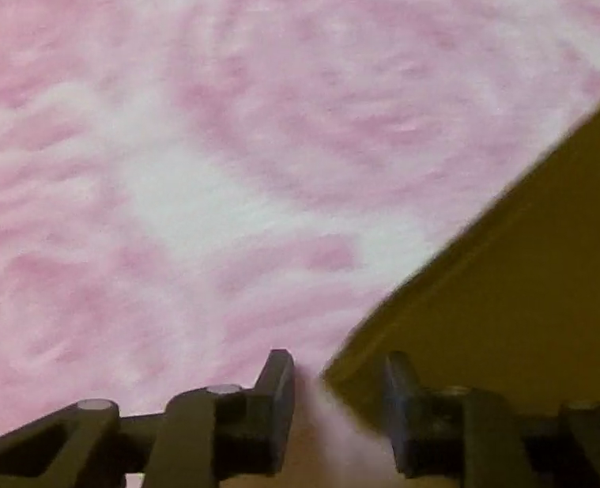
**Question:** From the camera, how far is point [480, 416] (metres)?
**Answer:** 0.092 m

**Question:** Which is further into the scene, point [20, 32] or point [522, 208]?
**Answer:** point [20, 32]

**Question:** Estimate the distance between the camera and point [81, 138]. (in metres)
**Answer:** 0.205 m

**Question:** Please tell me the depth of point [171, 75] as seen from the camera. (in metres)
**Answer:** 0.206 m

**Question:** Is point [367, 132] nearer than 0.47 m to the camera or not? (yes/no)
**Answer:** yes

